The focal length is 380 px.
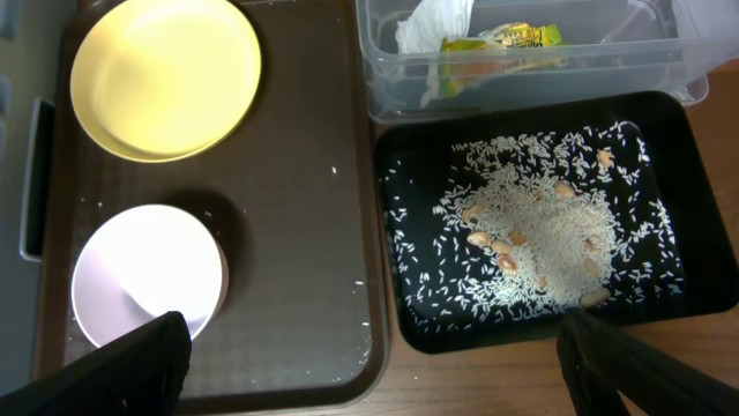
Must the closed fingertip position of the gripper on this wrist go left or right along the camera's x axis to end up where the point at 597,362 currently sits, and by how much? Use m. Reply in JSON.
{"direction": "right", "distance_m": 0.048}

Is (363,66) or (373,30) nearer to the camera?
(373,30)

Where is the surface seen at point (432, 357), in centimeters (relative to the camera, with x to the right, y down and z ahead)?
(5.7, 12.9, 31.9)

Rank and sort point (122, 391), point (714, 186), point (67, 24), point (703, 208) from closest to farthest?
point (122, 391), point (703, 208), point (714, 186), point (67, 24)

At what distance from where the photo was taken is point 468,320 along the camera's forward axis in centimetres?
32.3

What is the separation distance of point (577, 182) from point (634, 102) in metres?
0.083

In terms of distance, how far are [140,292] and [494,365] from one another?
0.317 m

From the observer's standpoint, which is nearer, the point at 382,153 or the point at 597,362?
the point at 597,362

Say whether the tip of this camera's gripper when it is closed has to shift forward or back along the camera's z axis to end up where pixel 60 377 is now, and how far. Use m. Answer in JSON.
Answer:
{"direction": "back", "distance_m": 0.030}

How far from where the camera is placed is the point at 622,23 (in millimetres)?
376

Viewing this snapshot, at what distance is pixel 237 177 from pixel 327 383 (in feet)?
0.661

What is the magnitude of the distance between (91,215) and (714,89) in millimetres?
606

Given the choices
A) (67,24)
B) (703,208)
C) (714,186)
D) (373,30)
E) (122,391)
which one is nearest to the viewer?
(122,391)

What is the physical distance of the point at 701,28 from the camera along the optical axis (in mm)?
338

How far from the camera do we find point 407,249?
336mm

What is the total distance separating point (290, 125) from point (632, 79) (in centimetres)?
30.4

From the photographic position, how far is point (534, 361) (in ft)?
1.038

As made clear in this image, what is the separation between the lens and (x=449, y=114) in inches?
13.85

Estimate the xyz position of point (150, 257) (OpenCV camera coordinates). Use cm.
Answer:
(-19.5, 4.6, 33.7)

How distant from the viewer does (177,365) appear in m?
0.093

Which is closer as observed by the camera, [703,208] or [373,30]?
[373,30]

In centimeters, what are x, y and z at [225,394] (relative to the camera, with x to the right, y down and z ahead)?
(-11.9, 15.9, 31.6)

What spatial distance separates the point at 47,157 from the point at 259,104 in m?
0.200

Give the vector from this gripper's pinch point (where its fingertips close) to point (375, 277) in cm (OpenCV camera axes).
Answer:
(0.9, 2.8, 23.3)

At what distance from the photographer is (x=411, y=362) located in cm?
31.9

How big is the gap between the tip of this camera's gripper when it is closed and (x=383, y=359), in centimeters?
23.2

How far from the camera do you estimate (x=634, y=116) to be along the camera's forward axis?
0.347 m
